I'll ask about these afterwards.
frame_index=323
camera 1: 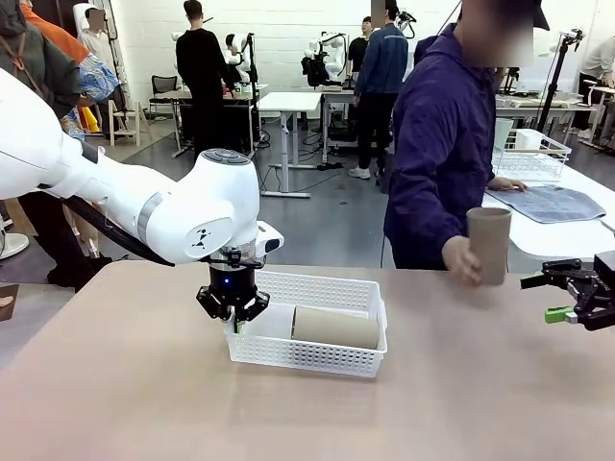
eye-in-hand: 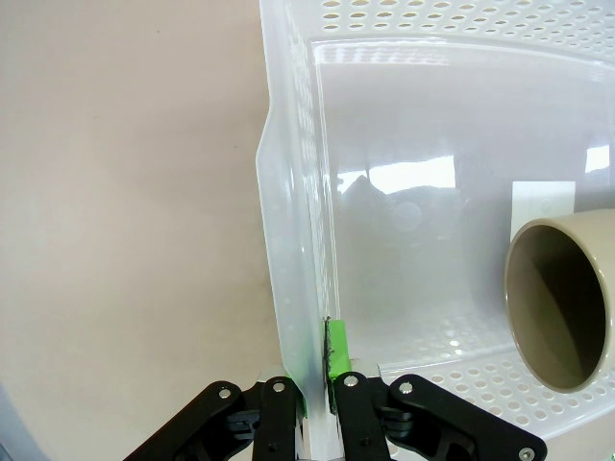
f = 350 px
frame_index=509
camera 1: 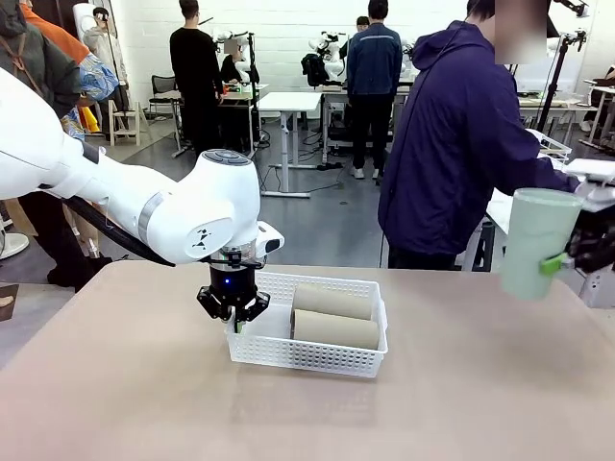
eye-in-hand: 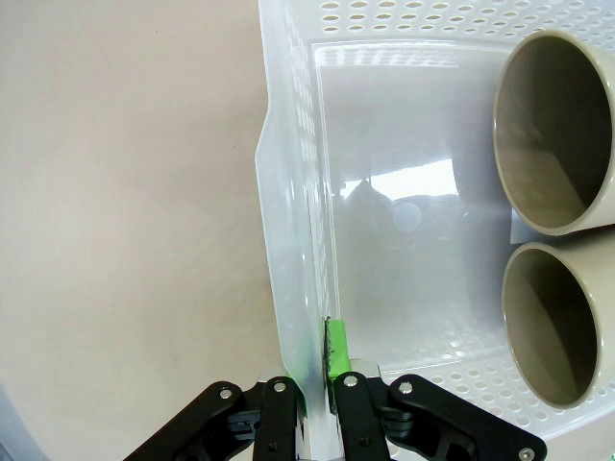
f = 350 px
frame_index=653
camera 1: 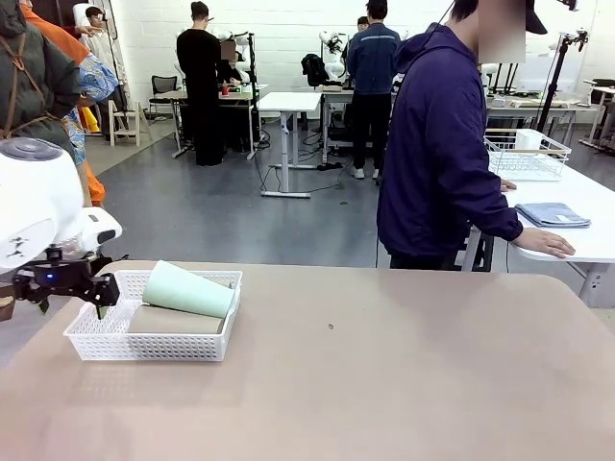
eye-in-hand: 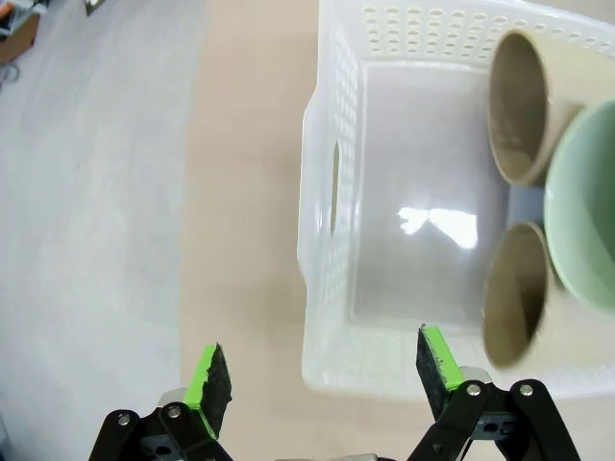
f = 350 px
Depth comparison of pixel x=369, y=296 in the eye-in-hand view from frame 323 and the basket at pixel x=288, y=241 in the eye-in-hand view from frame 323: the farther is pixel x=369, y=296 in the eye-in-hand view from frame 323.
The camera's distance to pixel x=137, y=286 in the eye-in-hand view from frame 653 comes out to 41.7in.
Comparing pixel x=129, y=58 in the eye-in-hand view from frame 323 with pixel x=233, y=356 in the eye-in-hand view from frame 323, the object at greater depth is pixel x=233, y=356 in the eye-in-hand view from frame 323.
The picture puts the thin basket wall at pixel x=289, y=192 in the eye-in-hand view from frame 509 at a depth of 3.8in.
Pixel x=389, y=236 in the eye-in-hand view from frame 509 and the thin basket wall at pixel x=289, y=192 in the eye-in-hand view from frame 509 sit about 4.4in from each other.
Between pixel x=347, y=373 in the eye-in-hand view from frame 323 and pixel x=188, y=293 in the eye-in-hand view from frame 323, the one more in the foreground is pixel x=347, y=373 in the eye-in-hand view from frame 323.
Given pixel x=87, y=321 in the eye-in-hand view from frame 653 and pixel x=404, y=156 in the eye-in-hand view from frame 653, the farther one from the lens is pixel x=87, y=321 in the eye-in-hand view from frame 653.
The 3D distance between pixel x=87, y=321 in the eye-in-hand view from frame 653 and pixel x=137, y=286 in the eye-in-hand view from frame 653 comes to 12.0in.
